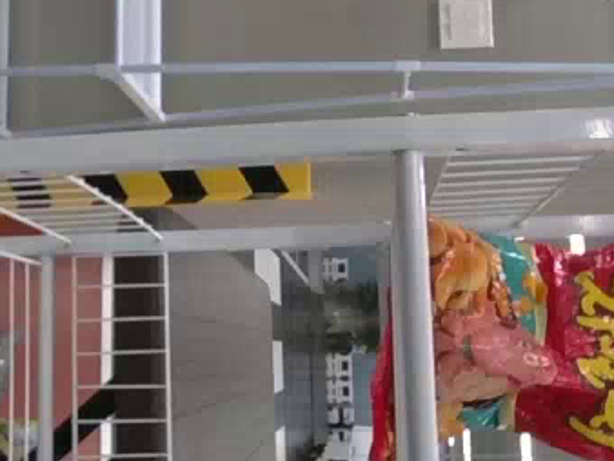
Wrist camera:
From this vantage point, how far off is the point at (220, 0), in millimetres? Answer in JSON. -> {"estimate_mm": 1702}
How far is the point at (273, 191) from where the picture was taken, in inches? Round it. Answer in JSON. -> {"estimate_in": 63}
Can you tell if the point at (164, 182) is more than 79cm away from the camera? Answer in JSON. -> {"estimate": true}
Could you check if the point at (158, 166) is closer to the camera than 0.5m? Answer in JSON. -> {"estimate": true}
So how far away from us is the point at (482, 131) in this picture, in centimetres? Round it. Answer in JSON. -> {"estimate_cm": 30}
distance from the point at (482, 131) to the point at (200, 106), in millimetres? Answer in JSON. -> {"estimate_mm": 1416}
